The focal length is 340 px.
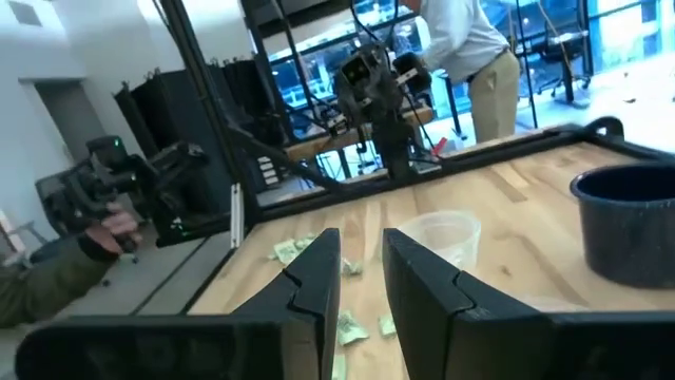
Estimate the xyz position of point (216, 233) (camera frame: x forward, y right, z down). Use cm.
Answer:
(84.6, -29.3, 11.2)

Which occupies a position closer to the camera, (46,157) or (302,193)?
(302,193)

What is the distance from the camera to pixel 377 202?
0.718 m

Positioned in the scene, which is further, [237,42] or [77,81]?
[77,81]

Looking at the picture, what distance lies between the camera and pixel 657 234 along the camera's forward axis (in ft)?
0.929

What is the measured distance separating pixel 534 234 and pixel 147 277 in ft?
11.149

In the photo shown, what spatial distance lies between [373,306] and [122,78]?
15.552ft

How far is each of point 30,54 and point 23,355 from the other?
5024 millimetres

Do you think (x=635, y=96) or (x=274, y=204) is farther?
(x=635, y=96)

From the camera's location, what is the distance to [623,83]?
3.999 metres

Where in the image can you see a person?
(464, 53)

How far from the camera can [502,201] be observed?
1.804 ft

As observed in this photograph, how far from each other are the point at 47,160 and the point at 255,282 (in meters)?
4.164

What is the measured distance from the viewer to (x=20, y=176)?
3196mm

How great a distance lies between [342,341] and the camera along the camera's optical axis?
1.150ft

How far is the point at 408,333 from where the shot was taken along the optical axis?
0.081 metres

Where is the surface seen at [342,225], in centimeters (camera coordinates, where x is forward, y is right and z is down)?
(65.6, 1.3, 7.0)

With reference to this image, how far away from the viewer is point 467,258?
14.93 inches
